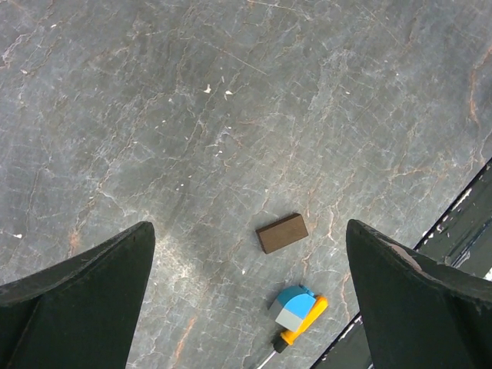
Is the orange screwdriver right of the gripper or left of it? Right.
left shift needed to align gripper with the small brown block? No.
How much more forward travel do the fingers need to be level with the orange screwdriver in cm? About 3.4 centimeters.
How much reach is still needed along the approach axis to get level with the small brown block in cm? About 13.3 centimeters.
